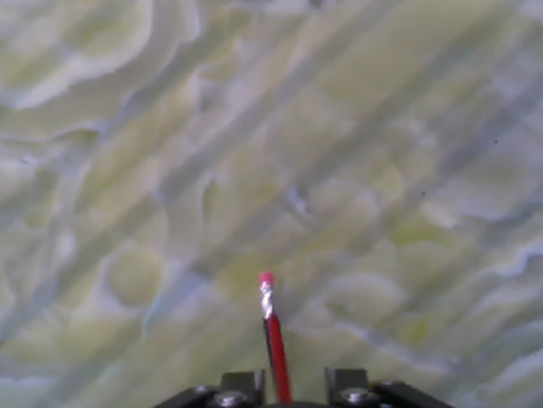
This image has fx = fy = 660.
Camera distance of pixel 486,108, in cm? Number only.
31.8
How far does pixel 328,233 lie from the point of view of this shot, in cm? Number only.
32.0
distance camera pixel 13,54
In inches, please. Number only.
12.4
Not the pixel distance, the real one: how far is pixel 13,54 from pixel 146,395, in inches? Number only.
6.8
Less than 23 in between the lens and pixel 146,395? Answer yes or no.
yes
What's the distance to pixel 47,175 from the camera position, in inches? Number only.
12.5
